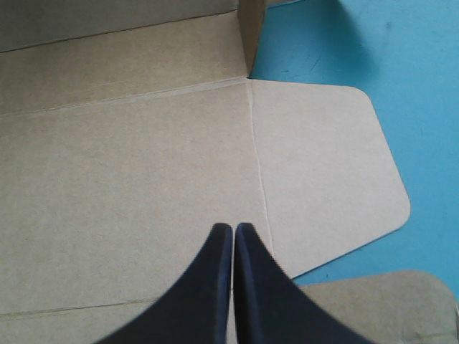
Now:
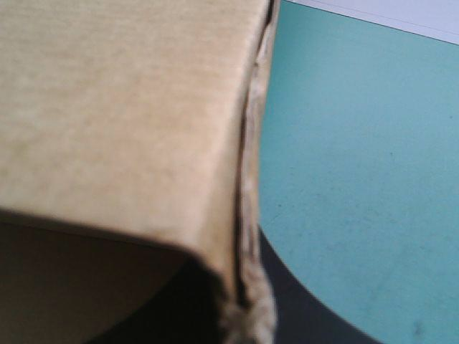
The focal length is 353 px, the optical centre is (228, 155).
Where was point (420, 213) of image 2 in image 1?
out of view
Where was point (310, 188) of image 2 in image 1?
out of view
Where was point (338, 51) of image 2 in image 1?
out of view
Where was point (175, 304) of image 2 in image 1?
on the gripper
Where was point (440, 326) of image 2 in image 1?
[409, 21]
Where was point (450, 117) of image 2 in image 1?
out of view
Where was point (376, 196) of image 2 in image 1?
out of view
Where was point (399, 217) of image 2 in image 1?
out of view
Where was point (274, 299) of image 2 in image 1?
on the gripper
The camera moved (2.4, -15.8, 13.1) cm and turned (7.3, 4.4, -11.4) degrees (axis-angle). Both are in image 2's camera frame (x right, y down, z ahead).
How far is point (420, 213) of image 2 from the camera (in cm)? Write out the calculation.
In image 1: out of view, so can't triangulate
Depth by eye ≈ 27.9 cm
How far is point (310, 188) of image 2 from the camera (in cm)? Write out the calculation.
In image 1: out of view, so can't triangulate
Depth by eye ≈ 28.8 cm
